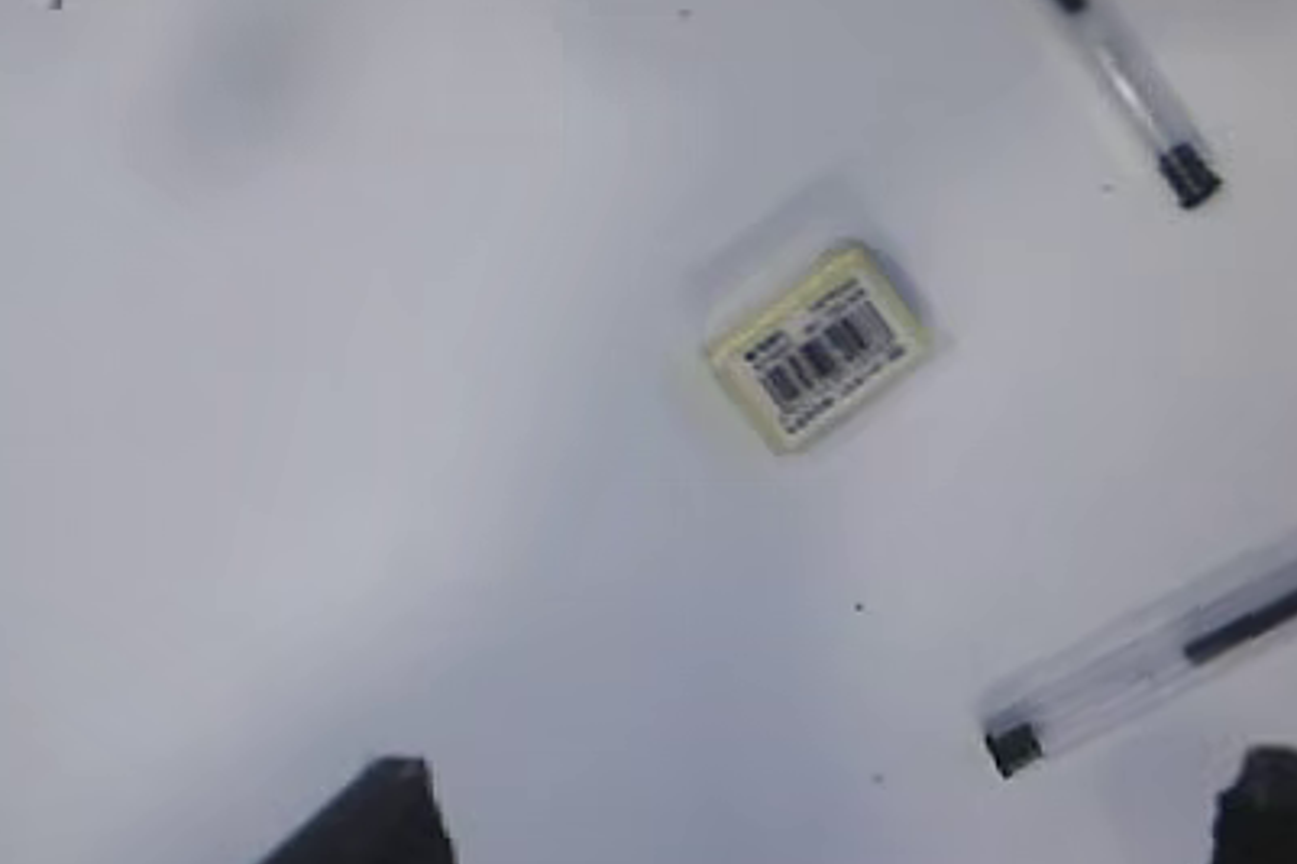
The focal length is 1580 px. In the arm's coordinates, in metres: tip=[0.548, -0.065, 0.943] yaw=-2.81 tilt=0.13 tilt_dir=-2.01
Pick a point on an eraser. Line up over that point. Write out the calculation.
Eraser: pixel (823, 344)
Going straight down, the gripper lands at: (729, 340)
Gap right in the image ≈ 0.015 m
Gap up in the image ≈ -0.001 m
Image right, in the arm's axes = (cos(yaw), sin(yaw)) = (cos(-2.81), sin(-2.81)) = (-0.946, -0.326)
Image up, in the arm's axes = (-sin(yaw), cos(yaw)) = (0.326, -0.946)
Move = gap right × image right + gap up × image up = 0.015 × (-0.946, -0.326) + (-0.001) × (0.326, -0.946) = (-0.015, -0.004) m
New position = tip + move = (0.548, -0.065) + (-0.015, -0.004) = (0.533, -0.069) m
Length of the move = √((-0.015)² + (-0.004)²) = 0.016 m
Lined up already (within 0.02 m)? 0.016 < 0.02, so yes
